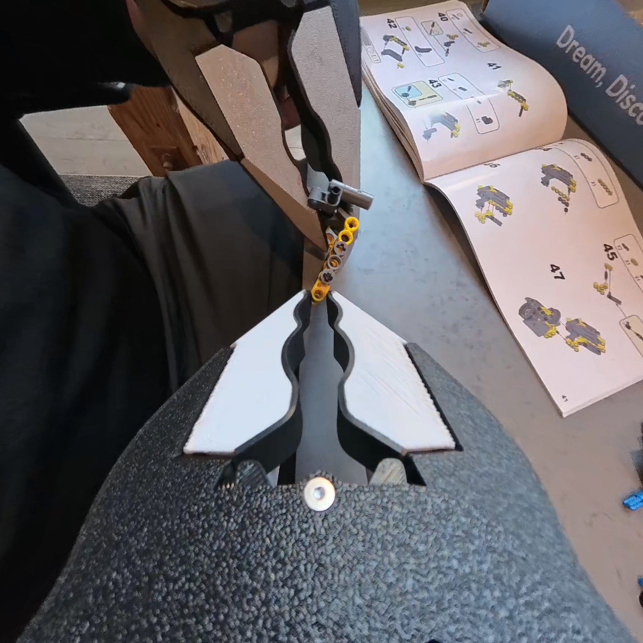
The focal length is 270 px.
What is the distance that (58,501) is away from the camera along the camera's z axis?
0.494ft

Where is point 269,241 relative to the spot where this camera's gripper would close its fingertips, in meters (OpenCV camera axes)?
(-0.045, -0.055, 0.080)

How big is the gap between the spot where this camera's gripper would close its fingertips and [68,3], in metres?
0.263

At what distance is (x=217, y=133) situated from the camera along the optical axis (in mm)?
123

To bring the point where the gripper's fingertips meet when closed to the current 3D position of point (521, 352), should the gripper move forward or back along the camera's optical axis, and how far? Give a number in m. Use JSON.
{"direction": "forward", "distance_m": 0.020}

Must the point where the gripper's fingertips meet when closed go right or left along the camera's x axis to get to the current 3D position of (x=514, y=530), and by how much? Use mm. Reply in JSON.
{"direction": "right", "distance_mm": 36}

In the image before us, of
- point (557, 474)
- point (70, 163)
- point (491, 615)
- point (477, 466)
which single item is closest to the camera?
point (491, 615)

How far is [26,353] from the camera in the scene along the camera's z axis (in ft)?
0.456

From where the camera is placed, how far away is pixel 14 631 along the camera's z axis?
0.568 feet

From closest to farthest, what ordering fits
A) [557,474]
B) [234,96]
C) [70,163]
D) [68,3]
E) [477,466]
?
[477,466] < [234,96] < [557,474] < [68,3] < [70,163]

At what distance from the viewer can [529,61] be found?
0.724 ft

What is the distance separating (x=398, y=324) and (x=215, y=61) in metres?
0.160

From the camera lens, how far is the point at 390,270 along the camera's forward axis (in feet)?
0.607

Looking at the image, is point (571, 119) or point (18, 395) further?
point (571, 119)

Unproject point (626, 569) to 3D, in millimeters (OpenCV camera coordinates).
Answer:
(159, 129, 141)

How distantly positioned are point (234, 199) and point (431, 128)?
180mm

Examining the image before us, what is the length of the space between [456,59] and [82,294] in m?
0.345

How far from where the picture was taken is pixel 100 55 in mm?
212

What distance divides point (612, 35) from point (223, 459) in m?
0.348

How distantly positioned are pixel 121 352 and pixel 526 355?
0.265m

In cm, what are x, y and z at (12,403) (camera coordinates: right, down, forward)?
(-15.1, 4.0, 13.2)

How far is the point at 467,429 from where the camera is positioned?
2.69 inches

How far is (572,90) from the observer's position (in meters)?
0.221

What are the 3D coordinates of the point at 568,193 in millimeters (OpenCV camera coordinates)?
(175, -91, 192)

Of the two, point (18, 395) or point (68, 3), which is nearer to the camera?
point (18, 395)

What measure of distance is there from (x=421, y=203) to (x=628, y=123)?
16.5cm
